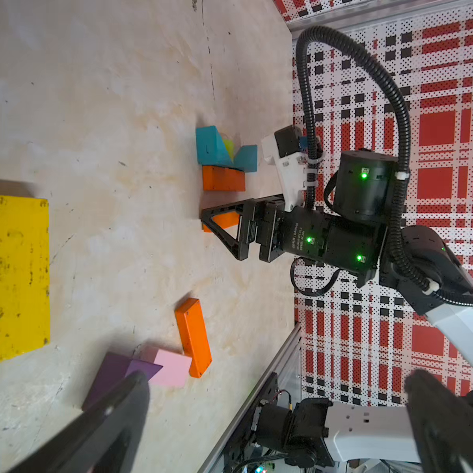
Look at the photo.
**Question:** What's the camera depth reading for the yellow block at [11, 219], in inches?
**Answer:** 6.0 inches

**Question:** What's the straight-line gap from fingertip to the orange block at [190, 319], in inches?
**Answer:** 9.1 inches

**Question:** Gripper-to-yellow block at [11, 219] alignment offset, please. (in inches)
**Answer:** left by 6.0 inches / up by 1.0 inches

